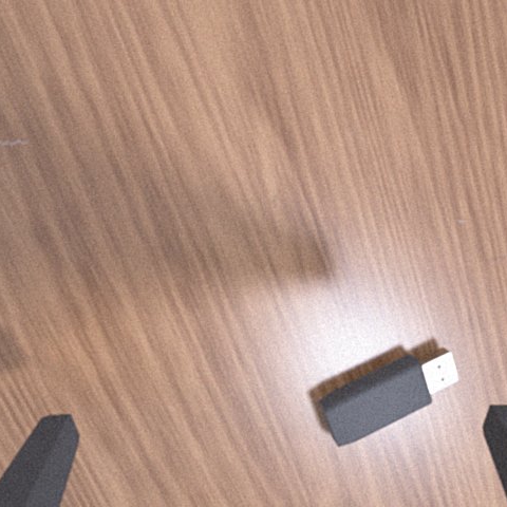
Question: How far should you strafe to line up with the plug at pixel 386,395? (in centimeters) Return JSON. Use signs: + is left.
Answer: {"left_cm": -3.7}

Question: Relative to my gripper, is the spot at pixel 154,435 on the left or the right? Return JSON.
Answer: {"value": "left"}

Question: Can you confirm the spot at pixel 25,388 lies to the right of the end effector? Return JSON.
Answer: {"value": false}

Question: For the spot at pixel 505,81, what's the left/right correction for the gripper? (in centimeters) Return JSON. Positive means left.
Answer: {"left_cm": -7.4}

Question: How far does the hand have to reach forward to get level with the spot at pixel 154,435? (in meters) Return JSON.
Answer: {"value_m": 0.017}

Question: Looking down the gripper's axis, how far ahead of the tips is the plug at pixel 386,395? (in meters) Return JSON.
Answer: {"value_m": 0.030}

